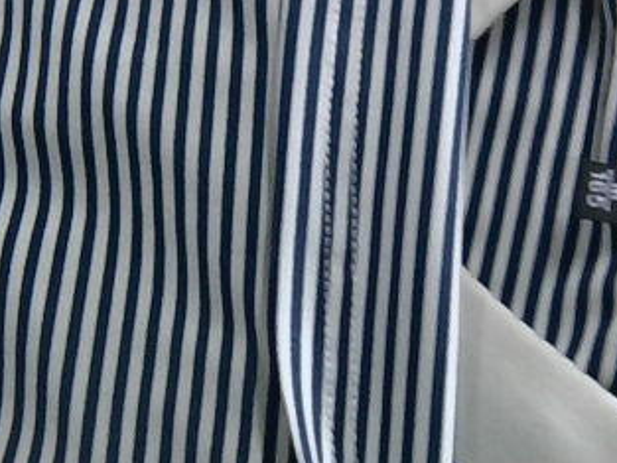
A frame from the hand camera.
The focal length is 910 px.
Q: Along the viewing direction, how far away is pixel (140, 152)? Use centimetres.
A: The estimated depth of pixel (140, 152) from the camera is 22.8 centimetres.
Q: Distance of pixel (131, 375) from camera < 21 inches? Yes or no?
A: Yes
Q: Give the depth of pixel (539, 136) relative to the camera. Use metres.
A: In this image, the depth of pixel (539, 136) is roughly 0.222 metres.
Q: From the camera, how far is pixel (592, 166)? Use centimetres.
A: Relative to the camera, pixel (592, 166) sits at a depth of 21.2 centimetres.
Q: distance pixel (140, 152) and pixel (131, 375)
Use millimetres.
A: The 3D distance between pixel (140, 152) and pixel (131, 375) comes to 55 millimetres.
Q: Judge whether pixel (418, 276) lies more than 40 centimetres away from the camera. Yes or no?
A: No
